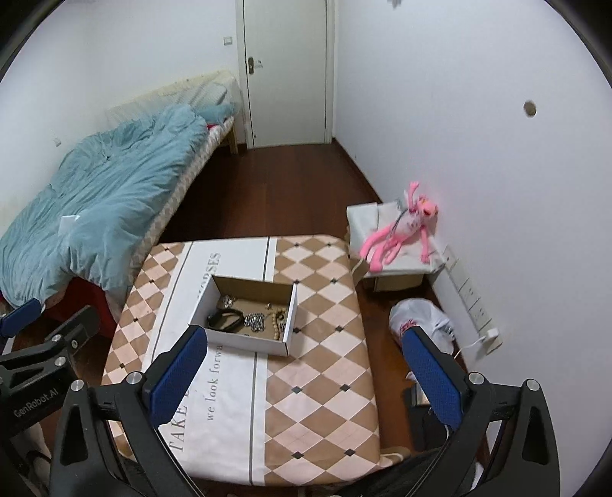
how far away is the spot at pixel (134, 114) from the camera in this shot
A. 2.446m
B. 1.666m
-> B. 1.666m
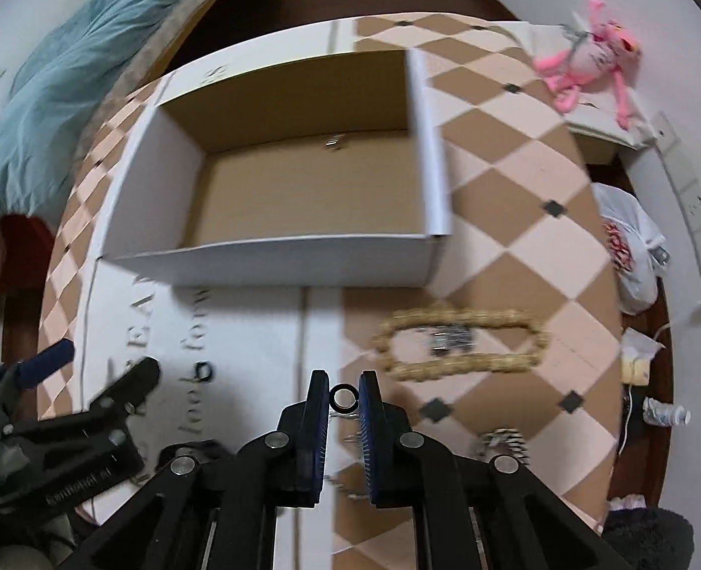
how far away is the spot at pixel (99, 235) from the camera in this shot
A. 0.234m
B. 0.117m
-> A. 0.234m
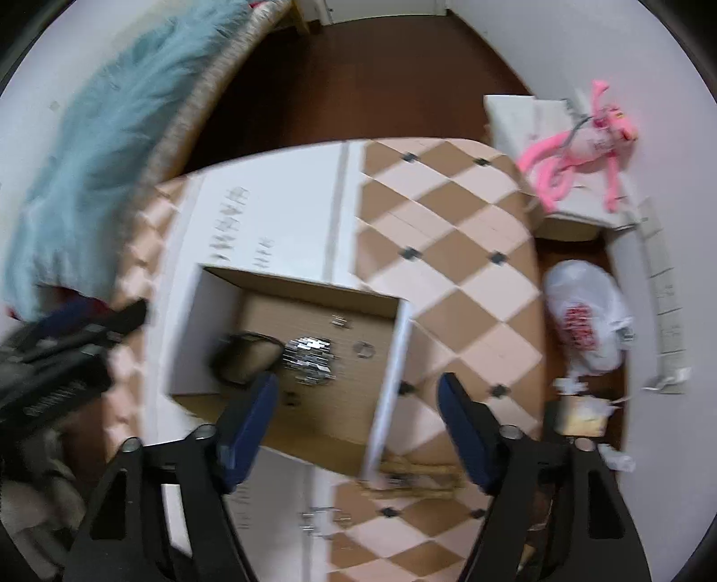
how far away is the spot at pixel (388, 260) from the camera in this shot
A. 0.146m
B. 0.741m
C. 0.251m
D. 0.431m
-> C. 0.251m
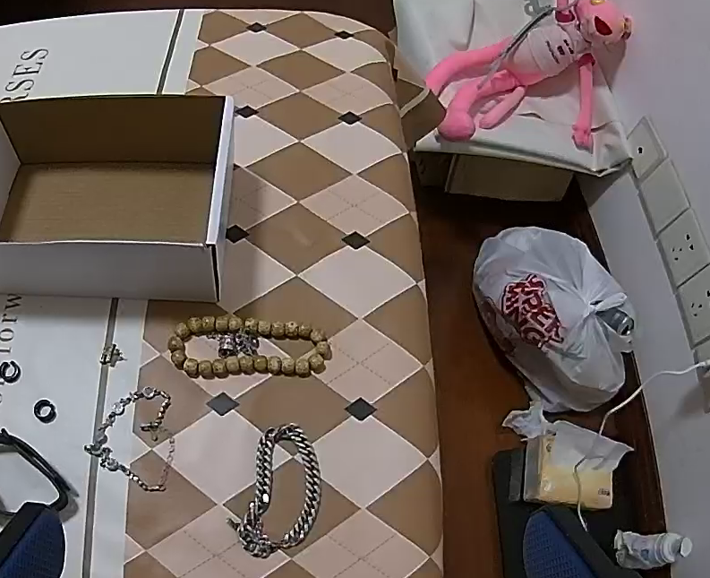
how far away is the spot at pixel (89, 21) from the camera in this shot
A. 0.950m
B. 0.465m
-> B. 0.465m
